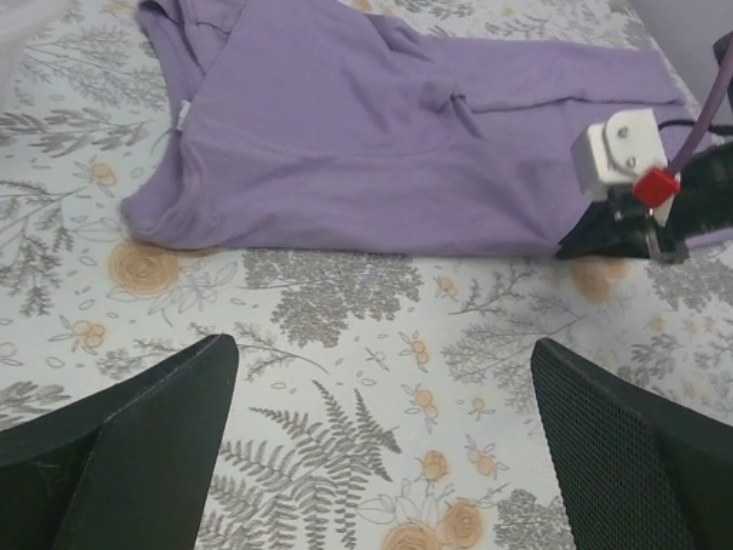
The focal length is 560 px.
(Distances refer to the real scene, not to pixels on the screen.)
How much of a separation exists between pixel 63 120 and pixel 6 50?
7.7 centimetres

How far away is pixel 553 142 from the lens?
0.559 metres

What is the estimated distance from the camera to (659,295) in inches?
20.50

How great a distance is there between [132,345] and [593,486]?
0.281m

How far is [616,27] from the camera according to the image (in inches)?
28.62

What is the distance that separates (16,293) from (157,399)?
260mm

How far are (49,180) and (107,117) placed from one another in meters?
0.063

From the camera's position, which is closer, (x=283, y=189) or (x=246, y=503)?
(x=246, y=503)

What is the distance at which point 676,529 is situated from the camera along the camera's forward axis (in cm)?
7.2

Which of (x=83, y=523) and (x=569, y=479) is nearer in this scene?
(x=83, y=523)

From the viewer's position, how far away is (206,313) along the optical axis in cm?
34.6

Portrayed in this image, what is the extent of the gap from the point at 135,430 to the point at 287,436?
0.817ft

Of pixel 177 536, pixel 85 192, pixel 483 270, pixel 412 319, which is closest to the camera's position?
pixel 177 536

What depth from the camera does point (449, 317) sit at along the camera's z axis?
1.361 feet

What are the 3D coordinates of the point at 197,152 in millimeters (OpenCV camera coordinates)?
(-113, -83, 381)

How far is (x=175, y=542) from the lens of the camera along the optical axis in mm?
110

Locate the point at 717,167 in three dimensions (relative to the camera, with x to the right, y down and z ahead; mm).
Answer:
(226, -69, 351)

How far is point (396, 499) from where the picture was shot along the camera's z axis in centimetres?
33.9

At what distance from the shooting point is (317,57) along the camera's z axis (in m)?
0.475

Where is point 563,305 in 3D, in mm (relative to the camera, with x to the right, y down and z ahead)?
(166, 25, 465)

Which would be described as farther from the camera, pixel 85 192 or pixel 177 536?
pixel 85 192

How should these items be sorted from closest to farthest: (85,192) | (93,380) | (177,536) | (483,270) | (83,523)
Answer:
(83,523)
(177,536)
(93,380)
(85,192)
(483,270)

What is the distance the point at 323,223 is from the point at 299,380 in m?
0.116
